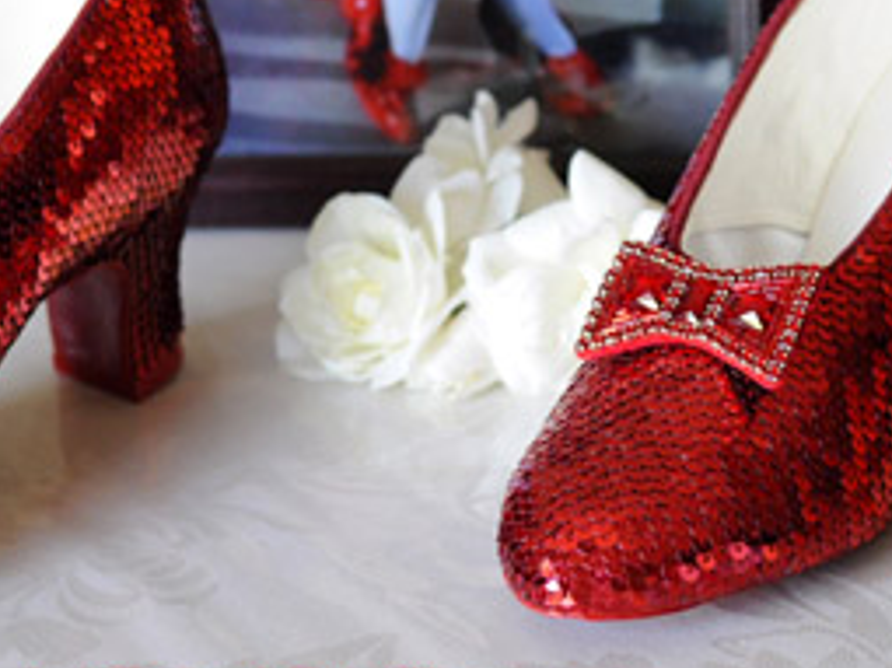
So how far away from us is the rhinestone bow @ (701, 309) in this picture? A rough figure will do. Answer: The camera sees the rhinestone bow @ (701, 309) at a depth of 83 cm.
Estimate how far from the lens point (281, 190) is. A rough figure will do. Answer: From the viewpoint of this photo, point (281, 190) is 106 cm away.
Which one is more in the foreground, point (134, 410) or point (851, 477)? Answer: Weighing point (134, 410) against point (851, 477) for camera distance, the nearer is point (851, 477).
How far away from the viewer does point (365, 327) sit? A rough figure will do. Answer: Point (365, 327) appears at a camera distance of 95 cm.
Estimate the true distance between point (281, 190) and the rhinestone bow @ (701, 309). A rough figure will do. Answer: The distance of point (281, 190) from the rhinestone bow @ (701, 309) is about 25 cm.
